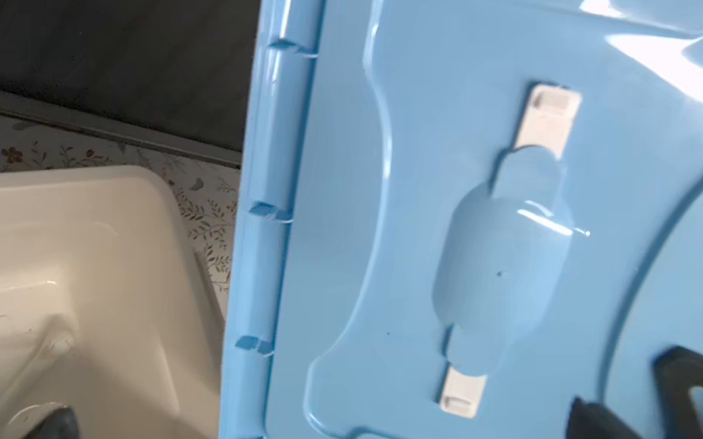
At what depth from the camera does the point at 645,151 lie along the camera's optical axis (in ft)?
0.671

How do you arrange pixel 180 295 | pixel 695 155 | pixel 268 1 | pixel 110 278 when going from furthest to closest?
pixel 110 278 > pixel 180 295 > pixel 695 155 > pixel 268 1

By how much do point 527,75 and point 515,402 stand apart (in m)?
0.150

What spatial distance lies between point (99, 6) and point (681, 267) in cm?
50.1

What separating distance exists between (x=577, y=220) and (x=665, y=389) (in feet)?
0.290

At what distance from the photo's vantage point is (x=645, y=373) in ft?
0.808

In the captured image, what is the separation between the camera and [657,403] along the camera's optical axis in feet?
0.827

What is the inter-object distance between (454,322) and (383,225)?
0.055 metres

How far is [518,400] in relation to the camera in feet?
0.847

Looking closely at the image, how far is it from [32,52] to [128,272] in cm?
25.8

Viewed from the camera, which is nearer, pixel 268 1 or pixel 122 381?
pixel 268 1

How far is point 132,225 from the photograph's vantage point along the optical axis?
41.3 centimetres

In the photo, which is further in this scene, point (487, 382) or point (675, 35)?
point (487, 382)

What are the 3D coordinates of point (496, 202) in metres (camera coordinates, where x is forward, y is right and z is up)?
(0.214, 0.060, 0.008)

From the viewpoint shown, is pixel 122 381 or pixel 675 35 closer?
pixel 675 35

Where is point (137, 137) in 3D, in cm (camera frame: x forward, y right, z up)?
(61.5, -27.4, 10.0)

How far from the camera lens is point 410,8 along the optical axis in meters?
0.188

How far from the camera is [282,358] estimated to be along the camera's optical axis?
0.872 feet

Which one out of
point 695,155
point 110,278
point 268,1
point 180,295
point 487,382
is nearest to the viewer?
point 268,1

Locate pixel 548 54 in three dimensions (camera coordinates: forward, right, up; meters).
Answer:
(0.191, 0.076, 0.061)

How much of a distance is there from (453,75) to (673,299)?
13.5 centimetres

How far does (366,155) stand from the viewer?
8.43 inches

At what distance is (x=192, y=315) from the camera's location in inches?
15.38
